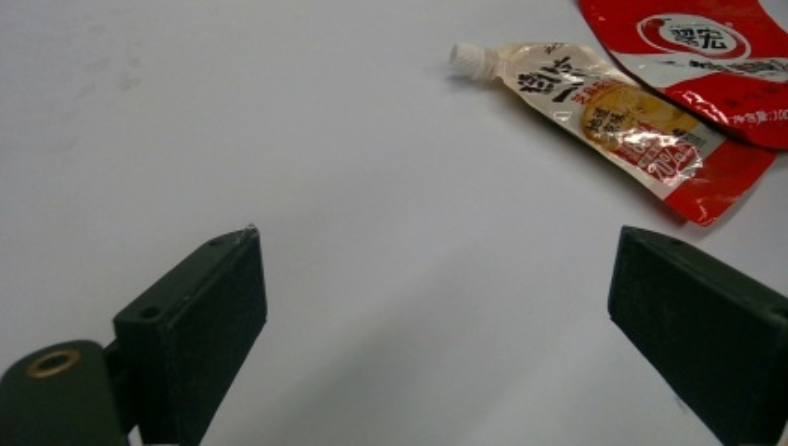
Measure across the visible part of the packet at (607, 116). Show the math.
Physical size: about 15.2 cm
Endpoints: (487, 48), (742, 193)
Size in pixels = sqrt((742 - 487)^2 + (193 - 48)^2) = 293 px
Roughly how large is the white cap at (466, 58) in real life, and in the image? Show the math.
Physical size: about 2.6 cm
Endpoints: (450, 53), (491, 67)
Size in pixels = sqrt((491 - 450)^2 + (67 - 53)^2) = 43 px
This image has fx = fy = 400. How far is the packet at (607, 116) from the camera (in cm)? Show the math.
Depth = focal length * physical size / size in pixels = 400 * 15.2 / 293 = 20.8 cm
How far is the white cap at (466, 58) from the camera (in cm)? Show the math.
Depth = focal length * physical size / size in pixels = 400 * 2.6 / 43 = 24.2 cm
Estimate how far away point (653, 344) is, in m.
0.08
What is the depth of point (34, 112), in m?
0.21
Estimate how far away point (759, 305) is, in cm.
6.2
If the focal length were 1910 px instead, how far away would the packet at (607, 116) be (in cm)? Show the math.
Depth = focal length * physical size / size in pixels = 1910 * 15.2 / 293 = 99.1 cm
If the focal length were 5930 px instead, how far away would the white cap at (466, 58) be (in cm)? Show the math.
Depth = focal length * physical size / size in pixels = 5930 * 2.6 / 43 = 358.6 cm
